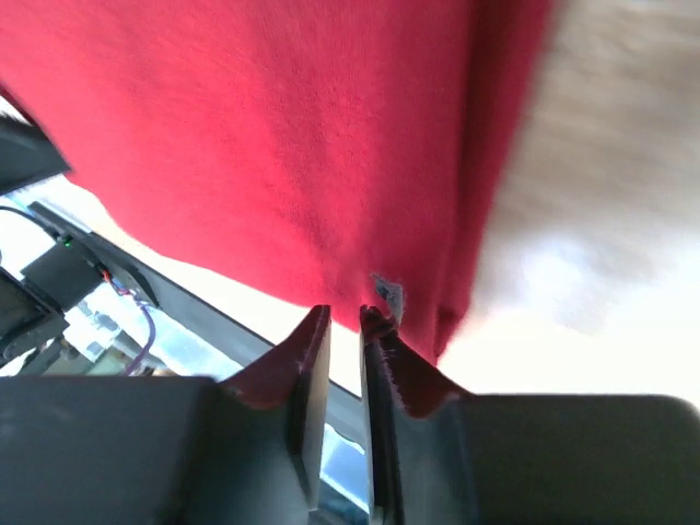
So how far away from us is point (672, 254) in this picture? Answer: Somewhere near 0.092 m.
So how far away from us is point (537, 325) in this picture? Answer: Somewhere near 0.135 m.
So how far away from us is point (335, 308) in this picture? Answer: Somewhere near 0.182 m.
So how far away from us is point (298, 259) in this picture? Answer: Somewhere near 0.171 m.
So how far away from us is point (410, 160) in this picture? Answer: Somewhere near 0.105 m.
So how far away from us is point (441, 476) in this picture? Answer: Somewhere near 0.037 m.
